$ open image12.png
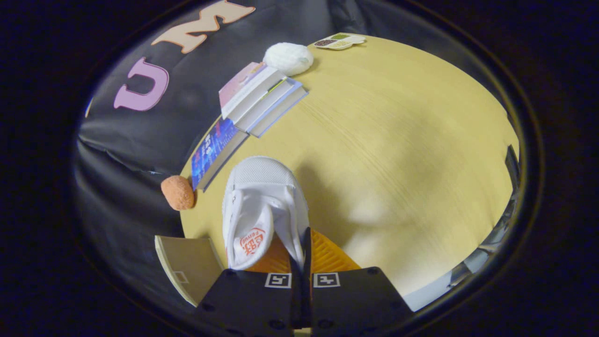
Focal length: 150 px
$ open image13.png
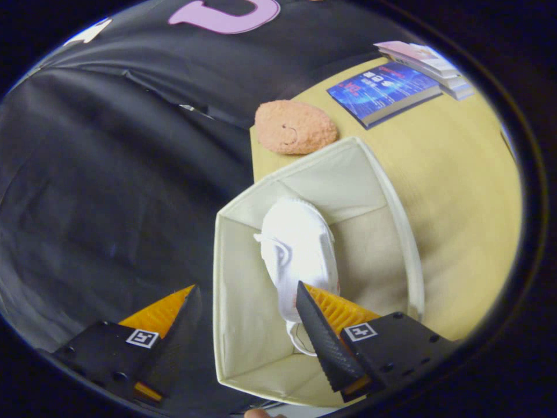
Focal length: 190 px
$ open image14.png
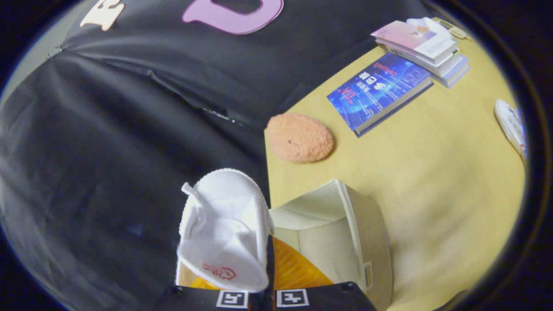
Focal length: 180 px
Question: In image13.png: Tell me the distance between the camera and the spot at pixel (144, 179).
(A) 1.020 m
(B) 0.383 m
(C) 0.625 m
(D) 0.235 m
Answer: B

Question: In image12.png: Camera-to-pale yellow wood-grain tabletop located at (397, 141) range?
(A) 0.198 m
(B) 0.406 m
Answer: A

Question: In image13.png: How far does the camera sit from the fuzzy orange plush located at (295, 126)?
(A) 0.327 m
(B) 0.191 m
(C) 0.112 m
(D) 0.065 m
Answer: A

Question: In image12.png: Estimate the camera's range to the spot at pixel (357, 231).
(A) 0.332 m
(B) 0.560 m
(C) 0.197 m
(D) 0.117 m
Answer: C

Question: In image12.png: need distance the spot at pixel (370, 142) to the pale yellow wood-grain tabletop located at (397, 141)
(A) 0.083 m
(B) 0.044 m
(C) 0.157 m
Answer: B

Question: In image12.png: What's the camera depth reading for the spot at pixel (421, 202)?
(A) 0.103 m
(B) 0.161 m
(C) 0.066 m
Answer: B

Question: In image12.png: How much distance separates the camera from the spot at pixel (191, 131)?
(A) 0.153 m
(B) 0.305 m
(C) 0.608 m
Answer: C

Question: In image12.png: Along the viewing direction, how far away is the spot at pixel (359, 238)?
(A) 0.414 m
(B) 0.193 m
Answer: B

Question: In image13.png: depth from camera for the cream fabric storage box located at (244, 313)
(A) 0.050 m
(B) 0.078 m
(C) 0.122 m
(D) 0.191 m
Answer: D

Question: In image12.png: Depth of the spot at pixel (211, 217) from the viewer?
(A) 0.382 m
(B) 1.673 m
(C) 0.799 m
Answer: A

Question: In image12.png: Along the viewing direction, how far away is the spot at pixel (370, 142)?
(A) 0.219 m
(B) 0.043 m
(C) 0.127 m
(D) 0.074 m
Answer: A

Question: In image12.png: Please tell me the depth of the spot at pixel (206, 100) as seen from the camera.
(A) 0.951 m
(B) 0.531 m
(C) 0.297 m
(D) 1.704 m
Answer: B

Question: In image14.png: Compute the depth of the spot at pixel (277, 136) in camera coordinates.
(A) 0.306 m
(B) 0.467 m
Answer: B

